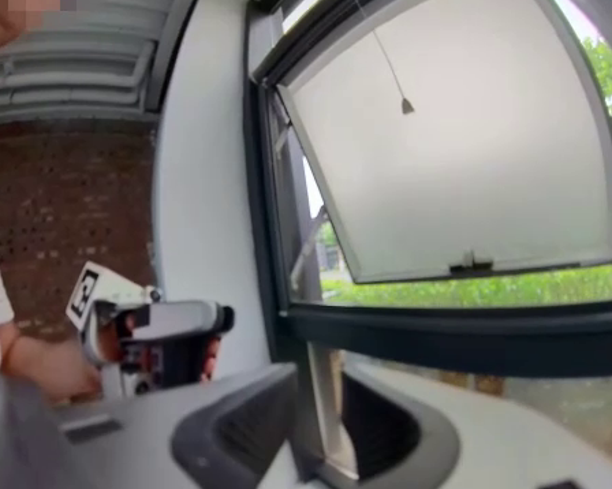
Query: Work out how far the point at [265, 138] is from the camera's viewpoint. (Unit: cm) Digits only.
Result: 59.8
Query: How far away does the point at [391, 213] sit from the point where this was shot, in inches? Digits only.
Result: 23.8
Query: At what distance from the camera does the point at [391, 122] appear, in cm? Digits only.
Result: 50.7
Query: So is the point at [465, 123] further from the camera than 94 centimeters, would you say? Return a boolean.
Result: false
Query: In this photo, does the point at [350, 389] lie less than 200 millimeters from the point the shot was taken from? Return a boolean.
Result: true
